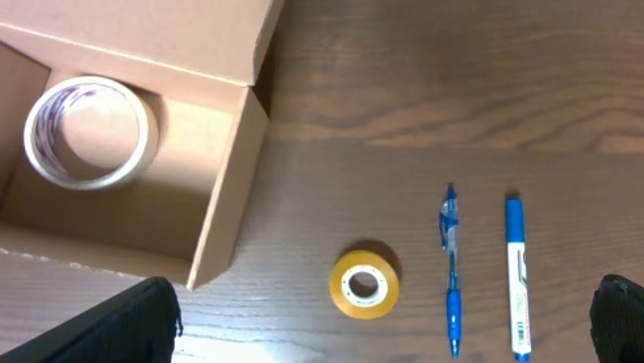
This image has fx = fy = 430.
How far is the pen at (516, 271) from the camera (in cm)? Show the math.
Physical size ≈ 14.0 cm
Edges: (513, 197), (521, 361)
Size in the image = √((521 − 513)² + (361 − 197)²) = 164 px
Distance from the camera = focal length × physical size / size in the image = 430 × 14.0 / 164 = 36.7 cm
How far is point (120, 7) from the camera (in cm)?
28.2
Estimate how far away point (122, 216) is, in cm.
34.7
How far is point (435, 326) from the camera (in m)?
0.369
